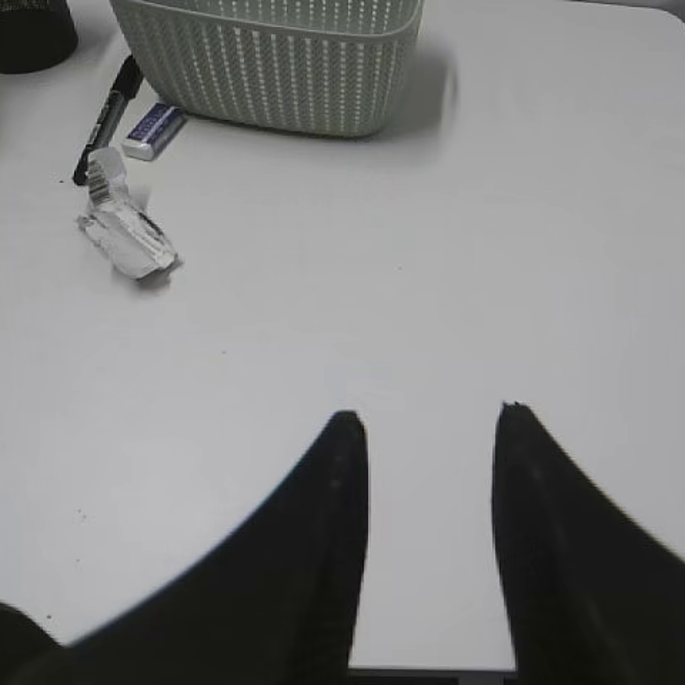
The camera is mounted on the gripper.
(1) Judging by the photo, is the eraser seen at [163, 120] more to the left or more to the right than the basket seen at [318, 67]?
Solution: left
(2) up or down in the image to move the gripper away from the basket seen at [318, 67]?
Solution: down
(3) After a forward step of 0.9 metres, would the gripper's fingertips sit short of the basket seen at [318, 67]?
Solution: no
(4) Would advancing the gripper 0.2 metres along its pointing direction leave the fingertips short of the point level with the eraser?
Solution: yes
